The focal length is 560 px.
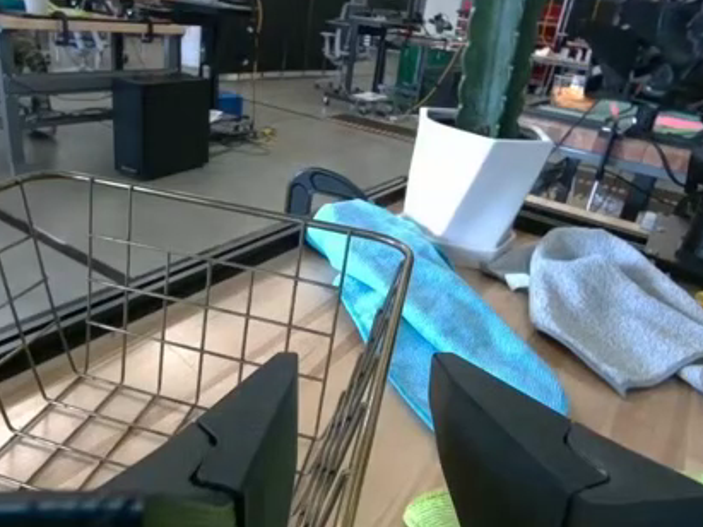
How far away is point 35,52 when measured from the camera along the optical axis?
122.48 inches

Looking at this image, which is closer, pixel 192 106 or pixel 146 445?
pixel 146 445

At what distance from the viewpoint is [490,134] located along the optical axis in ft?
1.833

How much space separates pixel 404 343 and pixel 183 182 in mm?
2919

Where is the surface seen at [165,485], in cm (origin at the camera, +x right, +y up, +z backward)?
(-2.0, -2.3, -5.6)

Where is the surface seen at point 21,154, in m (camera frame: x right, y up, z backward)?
(-1.847, 0.608, -3.006)

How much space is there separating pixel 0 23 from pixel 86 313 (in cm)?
308.4

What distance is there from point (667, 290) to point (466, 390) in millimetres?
488

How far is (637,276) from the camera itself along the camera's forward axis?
1.700ft

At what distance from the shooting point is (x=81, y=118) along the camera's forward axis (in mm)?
3398

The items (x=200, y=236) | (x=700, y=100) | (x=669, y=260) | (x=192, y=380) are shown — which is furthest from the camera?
(x=200, y=236)

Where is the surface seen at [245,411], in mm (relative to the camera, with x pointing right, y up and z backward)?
(-15, -21, -76)

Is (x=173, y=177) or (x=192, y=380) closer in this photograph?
(x=192, y=380)

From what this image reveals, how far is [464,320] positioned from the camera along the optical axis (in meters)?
0.438

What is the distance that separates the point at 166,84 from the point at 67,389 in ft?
10.422

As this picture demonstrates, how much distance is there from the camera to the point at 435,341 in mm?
421

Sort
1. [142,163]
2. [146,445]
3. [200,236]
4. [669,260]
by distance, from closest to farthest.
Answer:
1. [146,445]
2. [669,260]
3. [200,236]
4. [142,163]

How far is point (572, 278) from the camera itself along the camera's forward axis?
0.490 m

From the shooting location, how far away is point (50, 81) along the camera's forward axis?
2957mm

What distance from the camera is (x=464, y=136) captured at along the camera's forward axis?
52.9 cm

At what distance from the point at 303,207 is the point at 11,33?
2.956m

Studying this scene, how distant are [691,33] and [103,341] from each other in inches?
21.69

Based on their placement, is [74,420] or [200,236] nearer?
[74,420]
